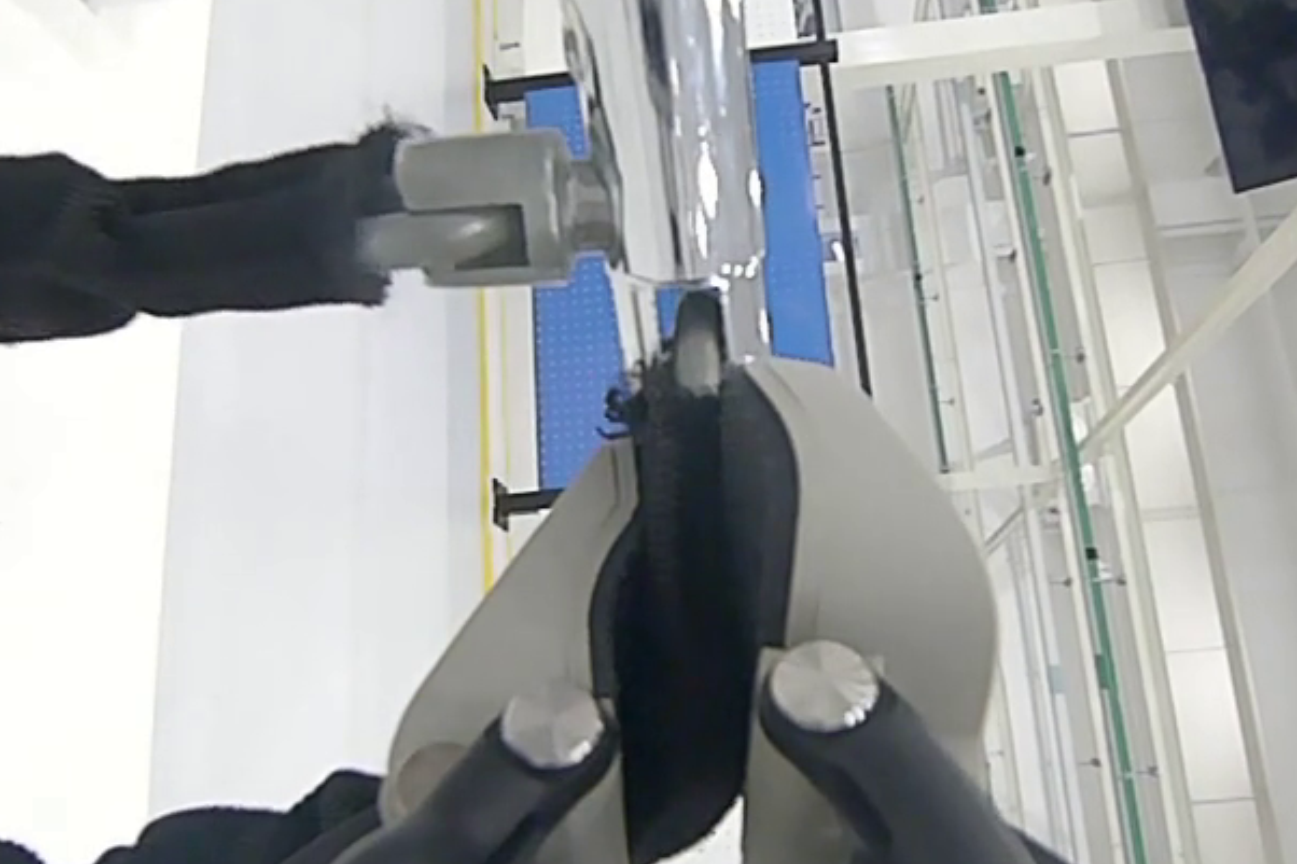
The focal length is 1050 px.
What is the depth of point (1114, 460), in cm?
495.0
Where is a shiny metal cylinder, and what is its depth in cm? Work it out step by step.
Pixel: (660, 95)
Edges: (592, 156), (753, 142)
Size in the image = √((753 - 592)² + (156 - 142)²) = 162 px
Actual size ≈ 1.7 cm
Depth = focal length × actual size / size in the image = 1050 × 1.7 / 162 = 11.0 cm
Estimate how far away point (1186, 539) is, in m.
4.82
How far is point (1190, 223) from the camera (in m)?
4.66
